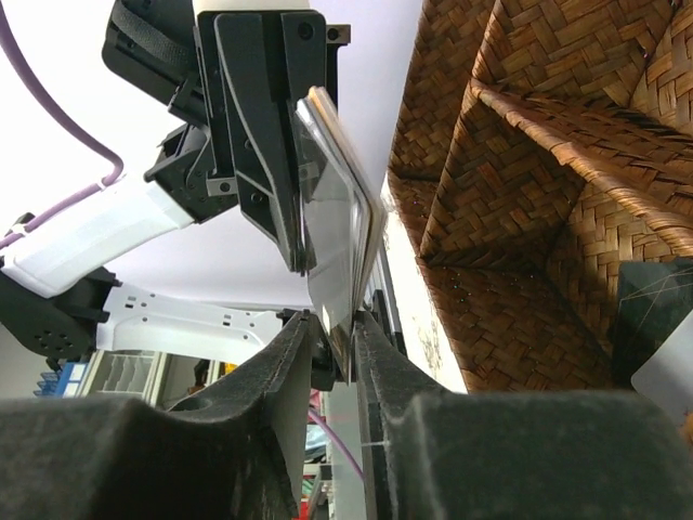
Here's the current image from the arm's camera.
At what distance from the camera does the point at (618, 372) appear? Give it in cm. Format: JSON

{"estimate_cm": 18.3}

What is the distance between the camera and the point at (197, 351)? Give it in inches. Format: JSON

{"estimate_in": 19.3}

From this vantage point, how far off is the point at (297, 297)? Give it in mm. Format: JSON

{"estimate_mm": 894}

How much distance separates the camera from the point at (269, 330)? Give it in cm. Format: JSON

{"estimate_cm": 51.5}

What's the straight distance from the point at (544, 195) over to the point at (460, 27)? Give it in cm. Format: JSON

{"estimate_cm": 12.4}

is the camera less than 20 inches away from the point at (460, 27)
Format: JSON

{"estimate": true}

